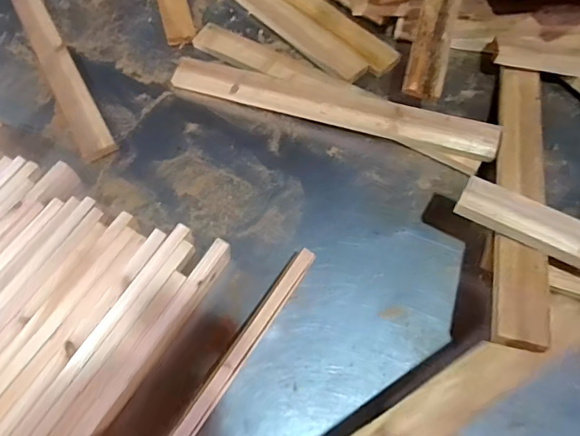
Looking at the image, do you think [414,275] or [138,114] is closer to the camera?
[414,275]

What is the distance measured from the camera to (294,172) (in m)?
0.70

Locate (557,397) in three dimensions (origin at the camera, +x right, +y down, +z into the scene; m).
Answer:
(0.302, 0.206, 0.584)

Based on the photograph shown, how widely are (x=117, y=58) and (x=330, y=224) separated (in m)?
0.48

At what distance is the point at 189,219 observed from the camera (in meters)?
0.65

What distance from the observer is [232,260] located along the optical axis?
0.64m

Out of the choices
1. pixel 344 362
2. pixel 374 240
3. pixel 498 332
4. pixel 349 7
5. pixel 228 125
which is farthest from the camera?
pixel 349 7

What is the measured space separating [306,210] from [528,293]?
283 millimetres

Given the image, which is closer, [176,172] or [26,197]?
[26,197]

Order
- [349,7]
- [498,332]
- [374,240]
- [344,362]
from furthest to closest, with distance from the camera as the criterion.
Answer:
[349,7], [374,240], [344,362], [498,332]

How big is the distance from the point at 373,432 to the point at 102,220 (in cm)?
41.6

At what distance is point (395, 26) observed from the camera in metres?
0.83

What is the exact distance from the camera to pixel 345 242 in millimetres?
652

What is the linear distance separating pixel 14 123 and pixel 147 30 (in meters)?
0.29

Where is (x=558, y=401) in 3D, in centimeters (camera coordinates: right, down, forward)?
(30.4, 21.0, 58.5)

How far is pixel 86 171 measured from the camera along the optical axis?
674mm

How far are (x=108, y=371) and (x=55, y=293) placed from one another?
12.2cm

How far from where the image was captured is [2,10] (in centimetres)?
82.3

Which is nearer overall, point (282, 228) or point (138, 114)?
point (282, 228)

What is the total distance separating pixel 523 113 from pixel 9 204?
0.74m

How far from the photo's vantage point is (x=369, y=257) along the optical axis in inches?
25.33

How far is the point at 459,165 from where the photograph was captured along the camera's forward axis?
0.71 m

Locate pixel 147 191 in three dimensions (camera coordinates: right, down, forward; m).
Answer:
(-0.217, -0.041, 0.672)
